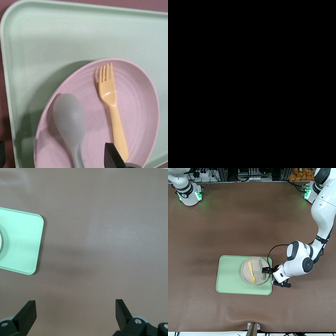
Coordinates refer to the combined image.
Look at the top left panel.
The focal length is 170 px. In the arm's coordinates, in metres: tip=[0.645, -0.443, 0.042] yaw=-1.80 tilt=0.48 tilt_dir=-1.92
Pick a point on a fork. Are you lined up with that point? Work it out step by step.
Fork: at (112, 104)
Where the gripper would land: (42, 138)
Gap right in the picture ~ 0.098 m
Gap up in the picture ~ 0.028 m
Picture right, in the arm's axes = (cos(yaw), sin(yaw)) = (cos(-1.80), sin(-1.80)) = (-0.227, -0.974)
Picture up, in the arm's axes = (-sin(yaw), cos(yaw)) = (0.974, -0.227)
Move = gap right * picture right + gap up * picture up = 0.098 * (-0.227, -0.974) + 0.028 * (0.974, -0.227) = (0.005, -0.102) m
Target = tip + move = (0.645, -0.443) + (0.005, -0.102) = (0.650, -0.545) m
Length of the move = sqrt(0.005**2 + (-0.102)**2) = 0.102 m
Lined up (within 0.02 m)? 0.102 >= 0.02, so no
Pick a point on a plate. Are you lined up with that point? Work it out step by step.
Plate: at (138, 108)
Where the gripper would land: (42, 138)
Gap right in the picture ~ 0.159 m
Gap up in the picture ~ 0.013 m
Picture right, in the arm's axes = (cos(yaw), sin(yaw)) = (cos(-1.80), sin(-1.80)) = (-0.227, -0.974)
Picture up, in the arm's axes = (-sin(yaw), cos(yaw)) = (0.974, -0.227)
Move = gap right * picture right + gap up * picture up = 0.159 * (-0.227, -0.974) + 0.013 * (0.974, -0.227) = (-0.023, -0.158) m
Target = tip + move = (0.645, -0.443) + (-0.023, -0.158) = (0.622, -0.601) m
Length of the move = sqrt((-0.023)**2 + (-0.158)**2) = 0.160 m
Lined up (within 0.02 m)? 0.160 >= 0.02, so no
